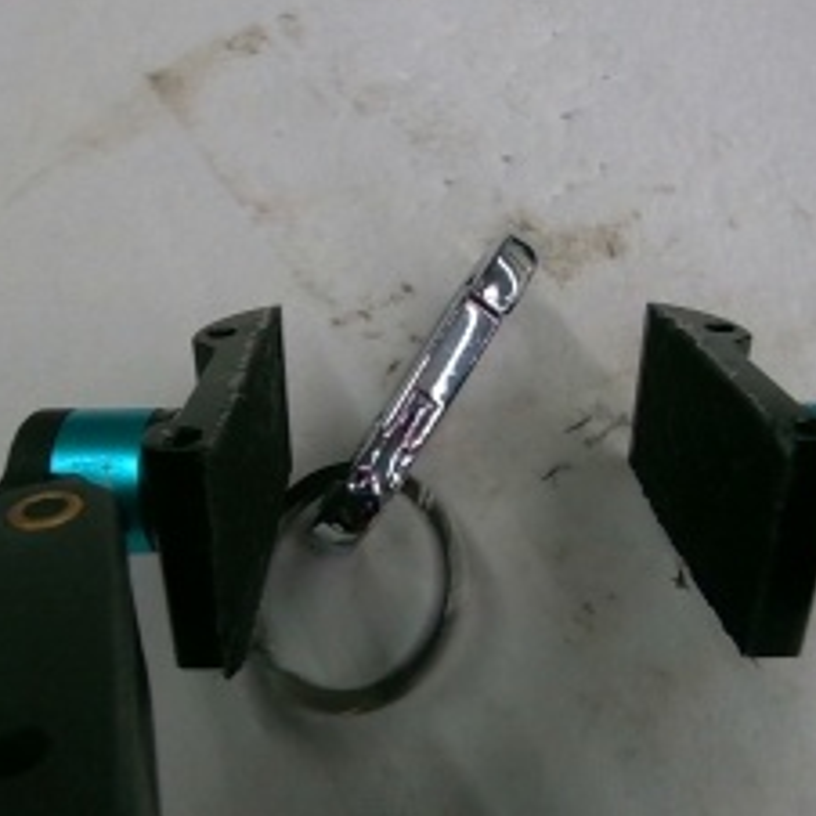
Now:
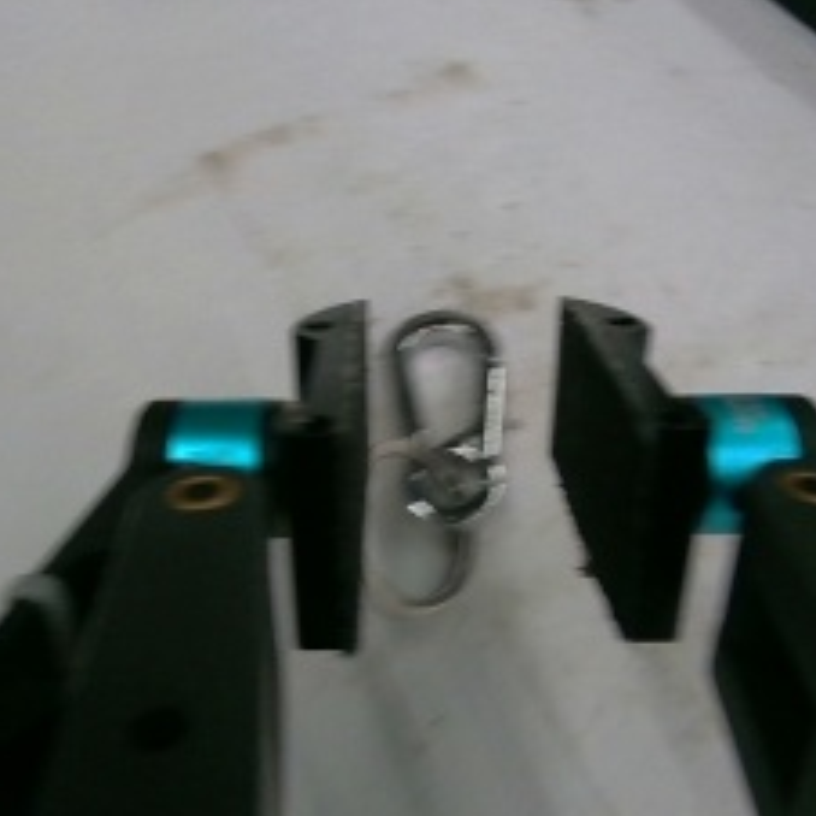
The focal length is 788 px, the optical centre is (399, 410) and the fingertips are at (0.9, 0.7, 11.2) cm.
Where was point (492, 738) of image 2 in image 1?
out of view
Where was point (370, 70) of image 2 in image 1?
out of view
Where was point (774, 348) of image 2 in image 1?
out of view
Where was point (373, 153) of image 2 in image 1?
[378, 56]
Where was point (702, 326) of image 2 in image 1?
out of view
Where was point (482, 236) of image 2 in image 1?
[537, 159]
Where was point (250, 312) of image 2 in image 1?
[238, 285]
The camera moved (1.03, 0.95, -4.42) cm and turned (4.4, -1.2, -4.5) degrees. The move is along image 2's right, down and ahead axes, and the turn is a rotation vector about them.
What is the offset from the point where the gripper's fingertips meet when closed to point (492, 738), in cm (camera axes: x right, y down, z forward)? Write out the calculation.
Same point in image 1: out of view, so can't triangulate
Estimated depth ≈ 12.3 cm
Right of the camera = (x - centre x) × depth / focal length = (492 - 399) × 12.3 / 788 = 1.5 cm
Down from the camera = (y - centre y) × depth / focal length = (738 - 410) × 12.3 / 788 = 5.1 cm
Offset = (right, down, depth) - fingertips = (1.5, 5.1, 12.3) - (0.9, 0.7, 11.2) = (0.6, 4.4, 1.1) cm
Is that point where the fingertips would close? no
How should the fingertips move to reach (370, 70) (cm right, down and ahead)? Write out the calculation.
Same point in image 1: out of view, so can't triangulate
Estimated depth ≈ 20.8 cm
Right of the camera = (x - centre x) × depth / focal length = (370 - 399) × 20.8 / 788 = -0.8 cm
Down from the camera = (y - centre y) × depth / focal length = (70 - 410) × 20.8 / 788 = -9.0 cm
Offset = (right, down, depth) - fingertips = (-0.8, -9.0, 20.8) - (0.9, 0.7, 11.2) = (-1.7, -9.7, 9.6) cm
Is that point where the fingertips would close? no
